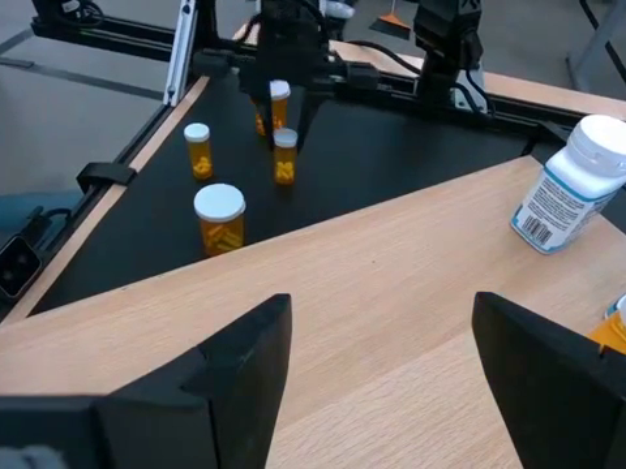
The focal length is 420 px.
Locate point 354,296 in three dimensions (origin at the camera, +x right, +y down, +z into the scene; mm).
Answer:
(24, 36, 244)

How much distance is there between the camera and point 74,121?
1944 mm

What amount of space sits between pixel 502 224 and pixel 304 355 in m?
0.173

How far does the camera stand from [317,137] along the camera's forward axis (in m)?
0.585

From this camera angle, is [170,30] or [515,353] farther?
[170,30]

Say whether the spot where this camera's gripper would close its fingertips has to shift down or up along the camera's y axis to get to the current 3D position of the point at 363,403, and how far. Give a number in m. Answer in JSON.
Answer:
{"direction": "down", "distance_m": 0.063}

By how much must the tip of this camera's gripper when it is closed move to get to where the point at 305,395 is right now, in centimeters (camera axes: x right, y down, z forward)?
(-2.1, 5.9, 9.6)

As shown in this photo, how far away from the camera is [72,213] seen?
18.31 inches

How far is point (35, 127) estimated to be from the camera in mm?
1905

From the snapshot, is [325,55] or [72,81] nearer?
[325,55]

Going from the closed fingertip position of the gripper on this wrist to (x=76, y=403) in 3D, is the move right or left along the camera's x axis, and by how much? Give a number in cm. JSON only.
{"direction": "left", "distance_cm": 3.8}

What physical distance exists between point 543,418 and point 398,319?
0.538 ft

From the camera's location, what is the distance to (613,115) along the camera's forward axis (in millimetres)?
701

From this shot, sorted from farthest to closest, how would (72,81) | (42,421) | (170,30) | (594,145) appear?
(72,81), (170,30), (594,145), (42,421)

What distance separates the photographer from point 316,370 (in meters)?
0.213

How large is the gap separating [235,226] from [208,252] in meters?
0.052

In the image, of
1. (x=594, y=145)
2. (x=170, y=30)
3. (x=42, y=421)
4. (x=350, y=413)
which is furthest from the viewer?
(x=170, y=30)

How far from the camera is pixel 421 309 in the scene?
0.241 m

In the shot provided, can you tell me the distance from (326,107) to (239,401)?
61.0cm

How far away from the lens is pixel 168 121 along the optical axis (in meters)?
0.583

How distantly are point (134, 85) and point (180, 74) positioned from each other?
5.932 ft

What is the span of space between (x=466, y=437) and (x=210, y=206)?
11.29 inches

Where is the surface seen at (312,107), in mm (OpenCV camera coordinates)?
(0, -133, 442)

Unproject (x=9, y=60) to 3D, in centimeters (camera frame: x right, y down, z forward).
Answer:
(-154.4, -88.9, 224.2)

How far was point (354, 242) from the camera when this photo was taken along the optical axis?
27.1cm

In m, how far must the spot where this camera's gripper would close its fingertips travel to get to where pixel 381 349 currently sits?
0.124

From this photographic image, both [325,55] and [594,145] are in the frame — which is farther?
[325,55]
